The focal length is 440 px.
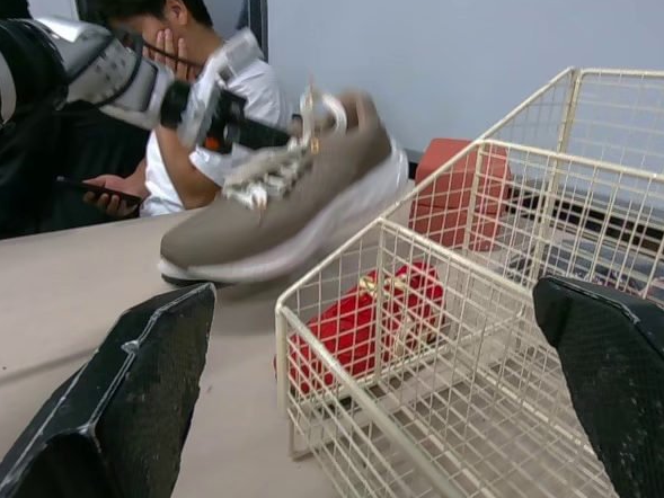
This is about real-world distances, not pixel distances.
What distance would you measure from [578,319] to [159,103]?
0.384 metres

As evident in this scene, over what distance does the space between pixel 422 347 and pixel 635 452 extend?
9.35 inches

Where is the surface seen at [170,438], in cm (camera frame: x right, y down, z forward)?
(-2.8, 3.2, 7.5)

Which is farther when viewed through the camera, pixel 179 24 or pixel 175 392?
pixel 179 24

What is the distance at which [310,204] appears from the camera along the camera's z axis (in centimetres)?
36.0

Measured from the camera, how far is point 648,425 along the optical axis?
0.212 feet

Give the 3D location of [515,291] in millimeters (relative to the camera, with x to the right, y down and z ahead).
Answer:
(74, 17, 175)

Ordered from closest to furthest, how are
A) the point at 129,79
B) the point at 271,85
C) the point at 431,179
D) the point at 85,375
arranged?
the point at 85,375, the point at 431,179, the point at 129,79, the point at 271,85

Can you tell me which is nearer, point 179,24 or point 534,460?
point 534,460

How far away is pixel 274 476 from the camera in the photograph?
0.808 feet

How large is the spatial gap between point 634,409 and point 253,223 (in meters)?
0.304

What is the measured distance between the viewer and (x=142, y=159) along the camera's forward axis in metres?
1.056

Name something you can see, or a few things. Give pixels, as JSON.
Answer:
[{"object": "person", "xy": [254, 95]}]

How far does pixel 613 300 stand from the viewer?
0.075m

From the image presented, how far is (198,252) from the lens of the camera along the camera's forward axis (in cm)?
34.7

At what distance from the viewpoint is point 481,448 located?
0.263 metres

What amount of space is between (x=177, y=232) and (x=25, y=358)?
0.476 feet

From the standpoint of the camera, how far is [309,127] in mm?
375
